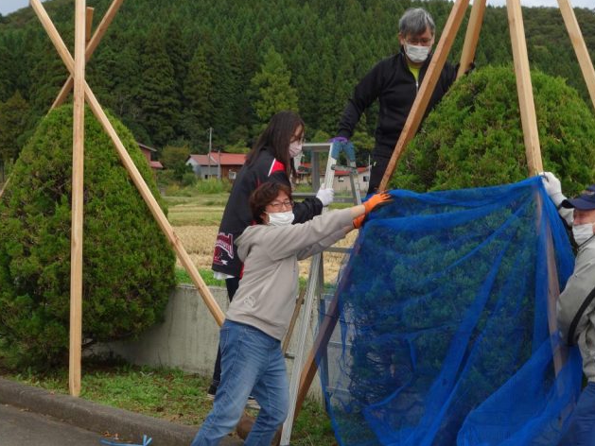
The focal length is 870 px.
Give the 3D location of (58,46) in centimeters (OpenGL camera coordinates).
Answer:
(-225, 167, -840)

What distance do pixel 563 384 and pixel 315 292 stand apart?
2.10 metres

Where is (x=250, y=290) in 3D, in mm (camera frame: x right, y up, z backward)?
(-280, -403, -5228)

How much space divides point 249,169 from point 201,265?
11013mm

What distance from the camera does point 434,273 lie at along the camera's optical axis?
476 cm

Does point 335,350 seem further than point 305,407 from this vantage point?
No

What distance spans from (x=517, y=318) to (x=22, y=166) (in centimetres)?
556

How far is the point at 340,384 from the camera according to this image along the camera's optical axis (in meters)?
5.48

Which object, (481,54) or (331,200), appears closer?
(331,200)

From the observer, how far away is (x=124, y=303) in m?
8.09

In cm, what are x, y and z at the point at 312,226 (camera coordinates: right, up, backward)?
(9, -2, -511)

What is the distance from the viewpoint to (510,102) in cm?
486

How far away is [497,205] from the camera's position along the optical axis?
4543 millimetres

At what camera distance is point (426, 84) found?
5.55m

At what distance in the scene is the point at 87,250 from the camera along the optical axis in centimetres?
799

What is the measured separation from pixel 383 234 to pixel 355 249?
0.30m

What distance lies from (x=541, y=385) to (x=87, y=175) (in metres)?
5.17

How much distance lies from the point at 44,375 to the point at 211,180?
60.8m

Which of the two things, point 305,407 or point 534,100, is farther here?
point 305,407

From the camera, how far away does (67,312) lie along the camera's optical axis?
7.99m

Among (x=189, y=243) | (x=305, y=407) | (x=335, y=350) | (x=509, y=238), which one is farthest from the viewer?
(x=189, y=243)

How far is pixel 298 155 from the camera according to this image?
5906 millimetres

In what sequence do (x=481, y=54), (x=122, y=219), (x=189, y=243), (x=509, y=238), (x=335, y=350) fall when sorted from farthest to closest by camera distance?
(x=189, y=243), (x=481, y=54), (x=122, y=219), (x=335, y=350), (x=509, y=238)
